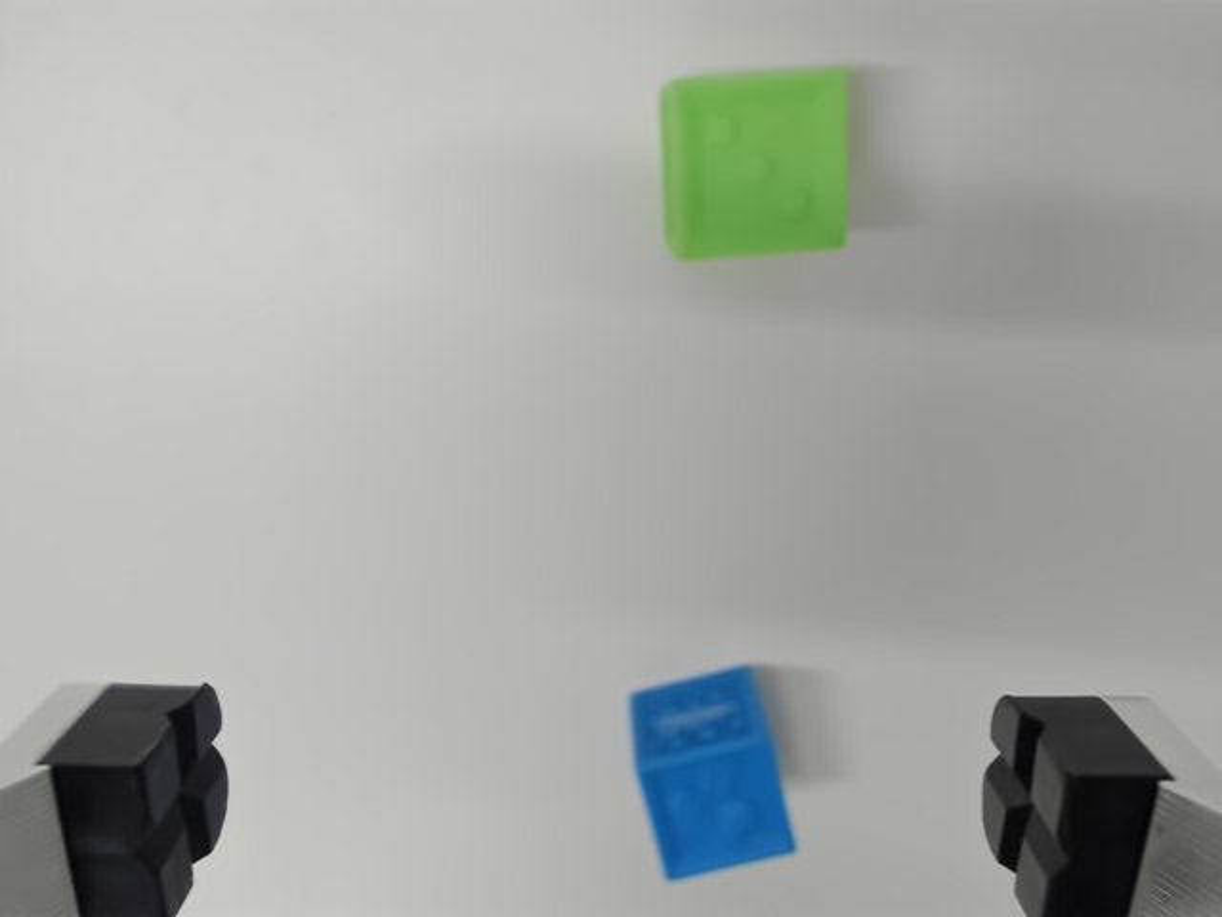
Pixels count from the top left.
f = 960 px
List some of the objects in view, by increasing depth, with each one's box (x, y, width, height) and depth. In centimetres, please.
- green cube: [661, 69, 187, 191], 30.4 cm
- blue cube: [630, 667, 166, 212], 36.3 cm

